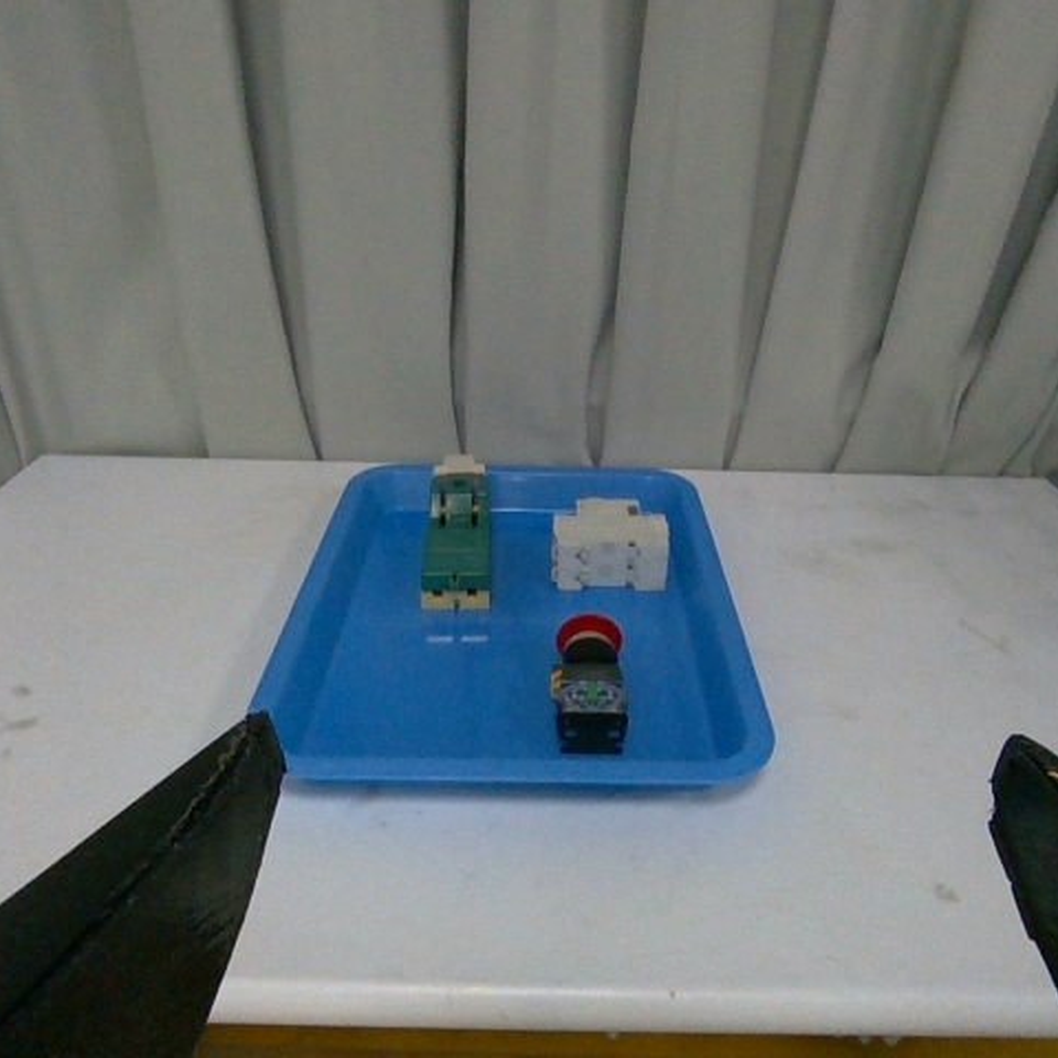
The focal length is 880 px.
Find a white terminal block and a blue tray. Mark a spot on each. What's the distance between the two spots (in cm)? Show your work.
White terminal block: at (611, 545), depth ≈ 58.1 cm
Blue tray: at (384, 688), depth ≈ 50.8 cm
Offset across the image ≈ 15.9 cm
Depth offset = 58.1 − 50.8 = 7.3 cm
Straight-line distance = √(offset across the image² + depth offset²) = √(15.9² + 7.3²) = 17.5 cm
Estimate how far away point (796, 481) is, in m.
0.75
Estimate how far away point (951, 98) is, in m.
0.58
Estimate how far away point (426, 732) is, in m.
0.48
